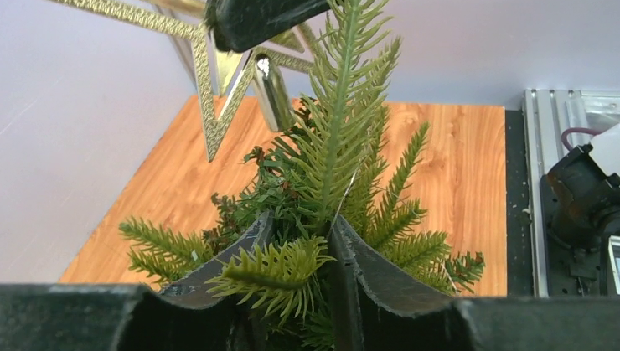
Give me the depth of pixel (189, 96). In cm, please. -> ~90.1 centimetres
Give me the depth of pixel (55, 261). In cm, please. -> ~61.9 centimetres
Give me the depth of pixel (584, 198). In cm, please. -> ~40.0 centimetres
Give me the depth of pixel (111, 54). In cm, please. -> ~68.0 centimetres
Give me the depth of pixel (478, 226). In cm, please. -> ~53.9 centimetres
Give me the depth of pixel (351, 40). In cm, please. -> ~10.2 centimetres
